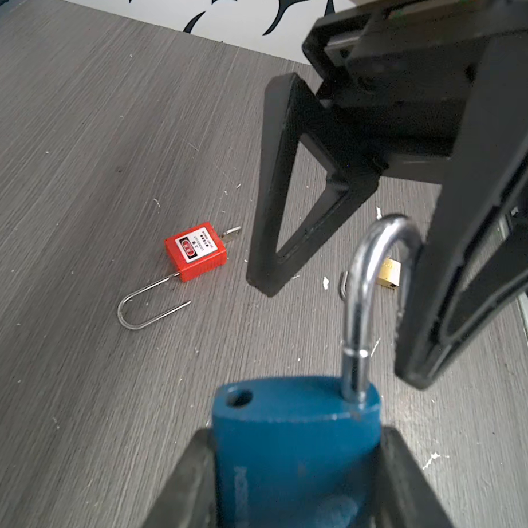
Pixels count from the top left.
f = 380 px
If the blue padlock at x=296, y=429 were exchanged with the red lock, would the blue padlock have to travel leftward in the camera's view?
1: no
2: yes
2: yes

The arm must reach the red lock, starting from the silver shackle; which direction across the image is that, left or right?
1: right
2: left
2: left

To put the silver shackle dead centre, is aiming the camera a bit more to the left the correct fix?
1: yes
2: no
2: no

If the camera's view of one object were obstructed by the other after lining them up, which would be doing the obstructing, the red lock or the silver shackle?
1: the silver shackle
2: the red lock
1: the silver shackle

